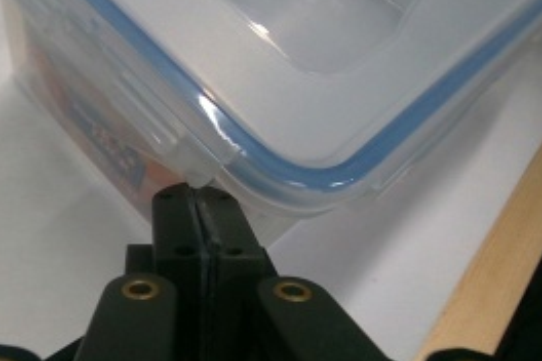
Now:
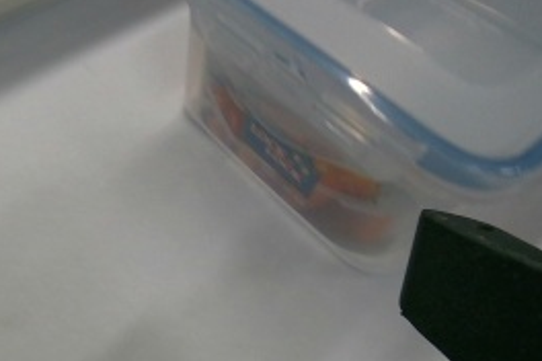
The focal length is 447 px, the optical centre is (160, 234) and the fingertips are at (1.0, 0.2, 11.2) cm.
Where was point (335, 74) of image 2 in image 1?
[139, 50]
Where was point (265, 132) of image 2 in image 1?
[87, 111]
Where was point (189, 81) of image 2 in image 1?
[12, 42]
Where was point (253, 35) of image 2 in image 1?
out of view
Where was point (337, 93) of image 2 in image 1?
[141, 72]
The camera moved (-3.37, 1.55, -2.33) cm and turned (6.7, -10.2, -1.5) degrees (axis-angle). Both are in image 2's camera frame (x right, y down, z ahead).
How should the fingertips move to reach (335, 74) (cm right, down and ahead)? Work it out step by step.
Same point in image 1: (139, 50)
Lens distortion: small
With the camera's turn undone = (139, 50) rotated by (-6.7, 10.2, 1.5) degrees = (222, 108)
Parallax in x = 222 - 335 = -113 px
Pixels from centre = 222 - 160 = 62 px
Depth = (focal length * move right - pixels from centre * move ahead) / parallax = (447 * (-3.37) - 62 * (-2.33)) / (-113) = (-1506.39 - (-144.46)) / (-113) = -1361.93 / (-113) = 12.1 cm
Right of the camera = (x - centre x) * depth / focal length = (335 - 160) * 12.1 / 447 = 4.7 cm
Down from the camera = (y - centre y) * depth / focal length = (74 - 234) * 12.1 / 447 = -4.3 cm
From the fingertips = (right, down, depth) - fingertips = (4.7, -4.3, 12.1) - (1.0, 0.2, 11.2) = (3.7, -4.5, 0.9) cm
Would closing now pinch that exact spot? no
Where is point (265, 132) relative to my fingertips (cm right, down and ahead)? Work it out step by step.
Same point in image 1: (87, 111)
Lens distortion: small
With the camera's turn undone = (87, 111) rotated by (-6.7, 10.2, 1.5) degrees = (171, 166)
Parallax in x = 171 - 265 = -94 px
Pixels from centre = 171 - 160 = 11 px
Depth = (focal length * move right - pixels from centre * move ahead) / parallax = (447 * (-3.37) - 11 * (-2.33)) / (-94) = (-1506.39 - (-25.63)) / (-94) = -1480.76 / (-94) = 15.8 cm
Right of the camera = (x - centre x) * depth / focal length = (265 - 160) * 15.8 / 447 = 3.7 cm
Down from the camera = (y - centre y) * depth / focal length = (132 - 234) * 15.8 / 447 = -3.6 cm
From the fingertips = (right, down, depth) - fingertips = (3.7, -3.6, 15.8) - (1.0, 0.2, 11.2) = (2.7, -3.8, 4.6) cm
Would closing now pinch that exact spot? no
